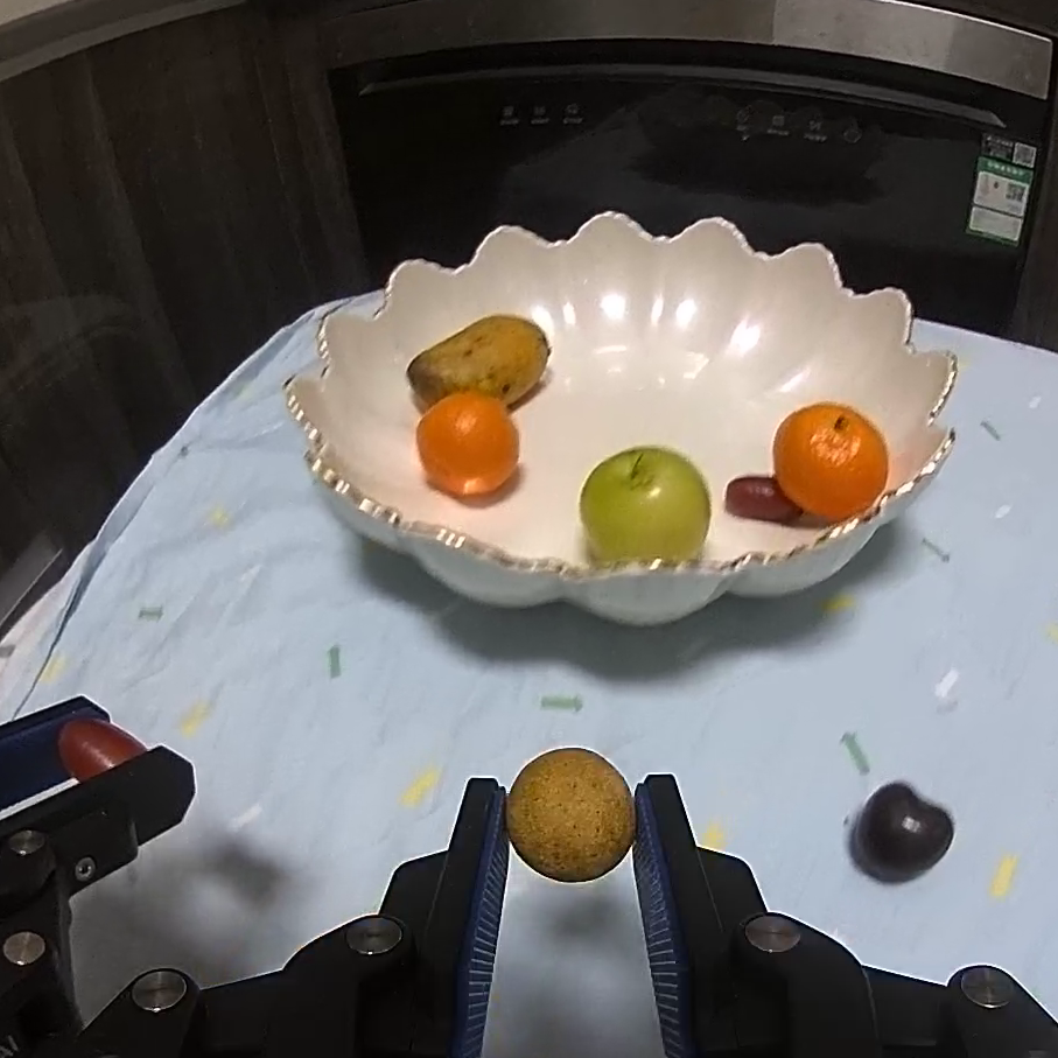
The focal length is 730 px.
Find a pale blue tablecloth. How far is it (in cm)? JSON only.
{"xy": [349, 647], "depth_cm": 27.0}
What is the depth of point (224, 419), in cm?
38.0
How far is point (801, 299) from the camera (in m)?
0.344
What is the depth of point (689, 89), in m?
0.429
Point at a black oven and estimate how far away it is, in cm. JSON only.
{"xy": [693, 155], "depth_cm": 47.0}
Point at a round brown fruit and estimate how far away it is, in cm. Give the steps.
Pixel: (569, 815)
Endpoints: (569, 748), (569, 883)
Size in pixels = 883 - 748 = 135 px
Actual size ~ 2.2 cm
Depth = focal length * actual size / size in pixels = 730 * 2.2 / 135 = 11.9 cm
